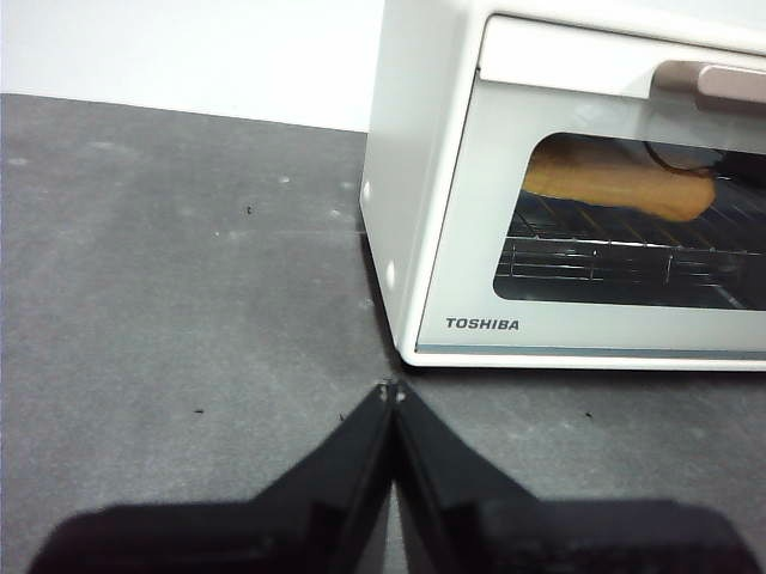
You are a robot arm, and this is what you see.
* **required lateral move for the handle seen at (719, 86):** Right.
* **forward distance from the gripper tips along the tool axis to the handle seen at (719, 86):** 0.111 m.
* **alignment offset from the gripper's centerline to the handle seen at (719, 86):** Right 0.121 m, up 0.070 m.
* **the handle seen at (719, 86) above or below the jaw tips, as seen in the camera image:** Above.
